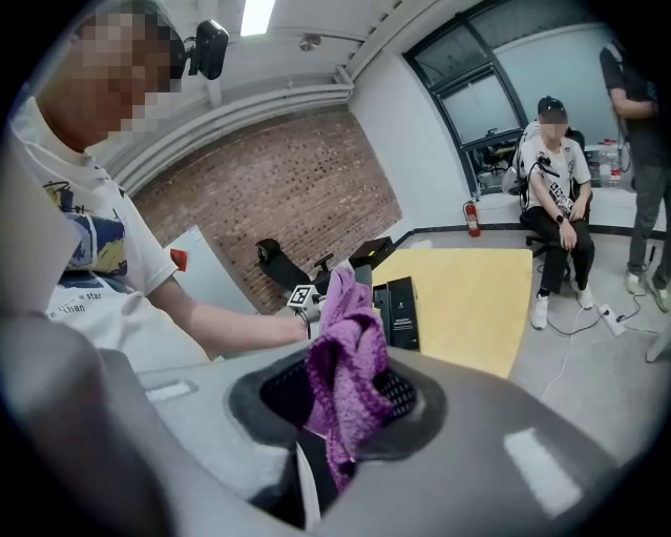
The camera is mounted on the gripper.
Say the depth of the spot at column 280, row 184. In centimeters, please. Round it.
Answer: 169 centimeters
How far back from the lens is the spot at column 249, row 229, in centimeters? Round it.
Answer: 160 centimeters
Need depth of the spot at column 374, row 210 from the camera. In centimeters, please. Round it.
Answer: 224 centimeters
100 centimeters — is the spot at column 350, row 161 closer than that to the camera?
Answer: no
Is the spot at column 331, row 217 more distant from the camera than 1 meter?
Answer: yes
